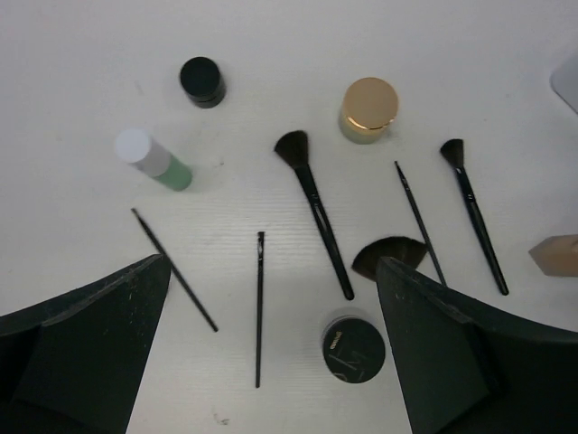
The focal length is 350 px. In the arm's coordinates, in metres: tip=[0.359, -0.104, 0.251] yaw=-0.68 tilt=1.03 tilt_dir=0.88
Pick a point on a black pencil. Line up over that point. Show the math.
Black pencil: pixel (155, 241)
Going straight down, the gripper lands at: (278, 270)
Gap right in the image: about -0.134 m
Gap up in the image: about 0.031 m
Image right, in the arm's axes = (cos(yaw), sin(yaw)) = (cos(-0.68), sin(-0.68)) = (0.778, -0.629)
Image up, in the arm's axes = (-sin(yaw), cos(yaw)) = (0.629, 0.778)
Move = gap right * image right + gap up * image up = -0.134 * (0.778, -0.629) + 0.031 * (0.629, 0.778) = (-0.085, 0.108) m
Goal = tip + move = (0.359, -0.104) + (-0.085, 0.108) = (0.274, 0.004) m
Length of the move = sqrt((-0.085)^2 + 0.108^2) = 0.137 m
Already lined up (within 0.02 m)? 0.137 >= 0.02, so no
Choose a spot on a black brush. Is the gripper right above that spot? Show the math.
Black brush: pixel (292, 146)
Going straight down, the gripper lands at: (278, 270)
Gap right in the image: about 0.014 m
Gap up in the image: about 0.131 m
Image right, in the arm's axes = (cos(yaw), sin(yaw)) = (cos(-0.68), sin(-0.68)) = (0.778, -0.629)
Image up, in the arm's axes = (-sin(yaw), cos(yaw)) = (0.629, 0.778)
Move = gap right * image right + gap up * image up = 0.014 * (0.778, -0.629) + 0.131 * (0.629, 0.778) = (0.093, 0.093) m
Goal = tip + move = (0.359, -0.104) + (0.093, 0.093) = (0.452, -0.011) m
Length of the move = sqrt(0.093^2 + 0.093^2) = 0.132 m
Lined up (within 0.02 m)? 0.132 >= 0.02, so no
